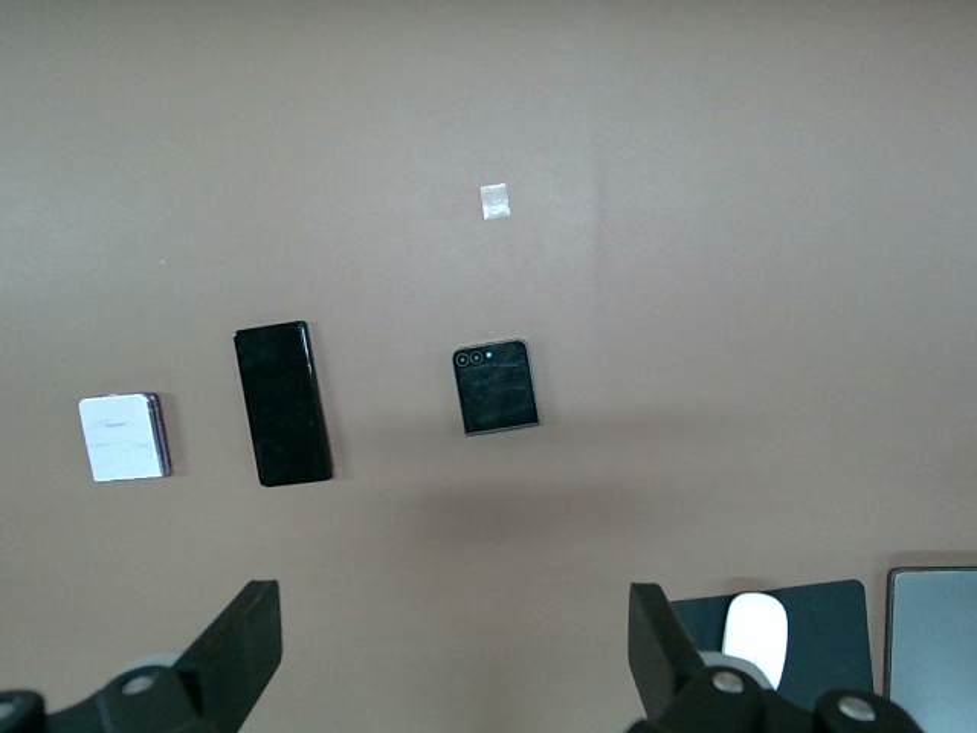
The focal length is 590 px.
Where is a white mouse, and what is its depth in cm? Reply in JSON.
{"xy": [754, 637], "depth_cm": 56.5}
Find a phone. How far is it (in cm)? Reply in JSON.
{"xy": [290, 439], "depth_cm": 57.9}
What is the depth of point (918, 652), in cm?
56.6
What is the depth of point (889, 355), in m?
0.542
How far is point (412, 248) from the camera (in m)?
0.555
